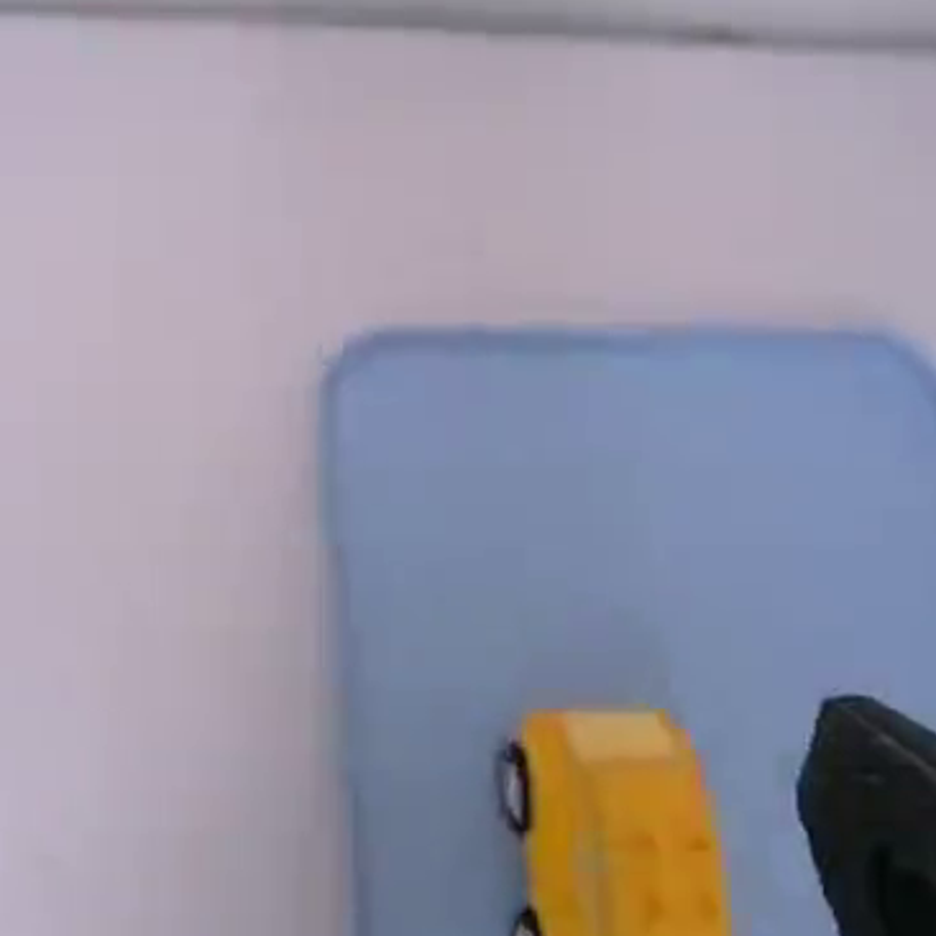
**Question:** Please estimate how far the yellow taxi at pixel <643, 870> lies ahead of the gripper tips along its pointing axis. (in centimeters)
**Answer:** 11.3 cm

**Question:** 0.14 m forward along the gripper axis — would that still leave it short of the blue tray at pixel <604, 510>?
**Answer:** yes

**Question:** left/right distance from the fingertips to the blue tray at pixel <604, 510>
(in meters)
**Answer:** right 0.106 m

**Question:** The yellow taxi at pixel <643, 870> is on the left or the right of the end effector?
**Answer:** right

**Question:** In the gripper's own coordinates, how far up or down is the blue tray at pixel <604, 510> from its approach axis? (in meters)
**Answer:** down 0.138 m

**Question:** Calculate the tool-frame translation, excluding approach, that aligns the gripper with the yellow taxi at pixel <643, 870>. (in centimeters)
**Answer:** right 8.3 cm, down 15.8 cm

